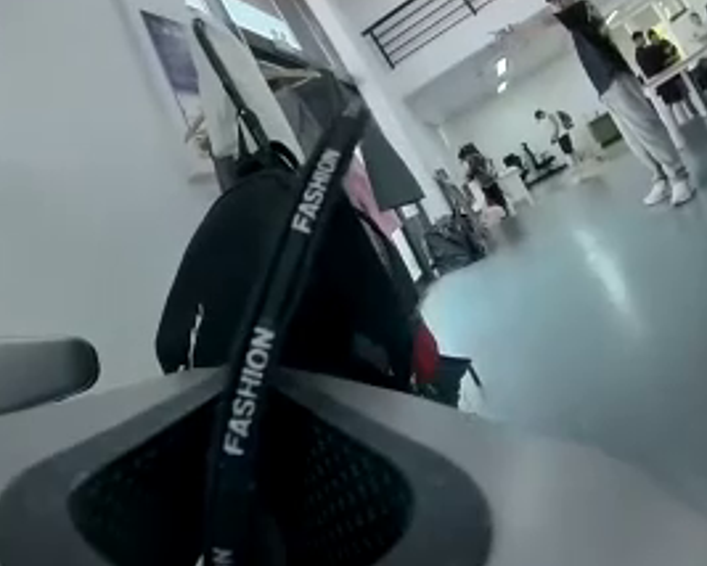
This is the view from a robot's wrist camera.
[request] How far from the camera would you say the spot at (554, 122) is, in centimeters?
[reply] roughly 626.6 cm
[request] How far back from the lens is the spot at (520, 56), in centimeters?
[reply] roughly 599.9 cm
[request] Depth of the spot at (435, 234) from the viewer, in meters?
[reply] roughly 4.464 m
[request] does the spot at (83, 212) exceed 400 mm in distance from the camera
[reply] yes
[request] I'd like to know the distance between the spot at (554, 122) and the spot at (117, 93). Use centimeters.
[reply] roughly 695.6 cm
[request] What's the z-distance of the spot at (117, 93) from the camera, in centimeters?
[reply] roughly 110.8 cm
